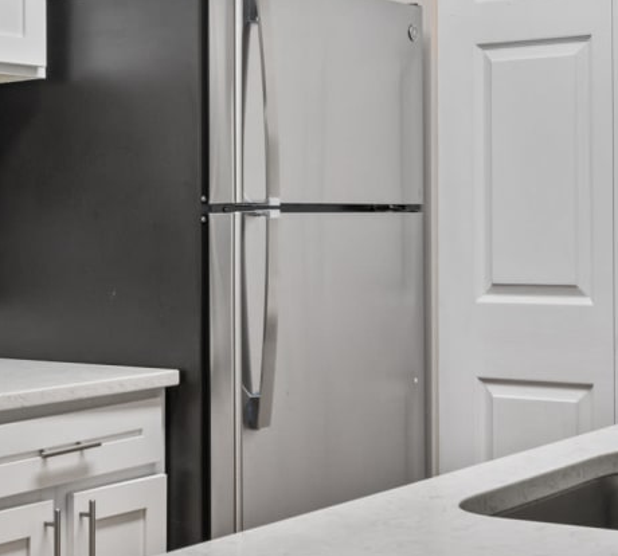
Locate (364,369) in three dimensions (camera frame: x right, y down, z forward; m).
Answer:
(0.13, 0.22, 3.29)

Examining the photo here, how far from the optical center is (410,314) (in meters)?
3.47

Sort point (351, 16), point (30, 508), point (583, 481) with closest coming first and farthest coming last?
1. point (583, 481)
2. point (30, 508)
3. point (351, 16)

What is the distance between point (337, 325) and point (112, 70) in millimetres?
774

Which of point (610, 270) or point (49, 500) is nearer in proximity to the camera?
point (49, 500)

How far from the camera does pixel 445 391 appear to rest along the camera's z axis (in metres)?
3.57

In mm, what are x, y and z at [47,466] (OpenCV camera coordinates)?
(-495, 357, 2631)

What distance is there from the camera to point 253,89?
289 centimetres

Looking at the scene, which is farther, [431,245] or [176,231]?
[431,245]

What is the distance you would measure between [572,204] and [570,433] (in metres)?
0.55

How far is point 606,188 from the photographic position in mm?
3322

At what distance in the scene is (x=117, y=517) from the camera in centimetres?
278

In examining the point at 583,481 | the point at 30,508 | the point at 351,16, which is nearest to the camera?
the point at 583,481

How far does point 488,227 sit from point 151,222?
977 mm

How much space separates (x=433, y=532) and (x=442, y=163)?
2324 millimetres

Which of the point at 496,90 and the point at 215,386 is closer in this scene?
the point at 215,386

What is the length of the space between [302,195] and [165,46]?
447 millimetres

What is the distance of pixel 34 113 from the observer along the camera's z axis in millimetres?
3121

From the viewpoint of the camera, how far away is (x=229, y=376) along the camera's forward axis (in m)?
2.88

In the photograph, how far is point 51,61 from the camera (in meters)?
3.10

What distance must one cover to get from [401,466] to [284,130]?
0.94 metres

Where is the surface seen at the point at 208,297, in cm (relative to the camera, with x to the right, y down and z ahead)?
(-21, 4, 288)

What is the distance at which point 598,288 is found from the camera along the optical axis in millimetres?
3334
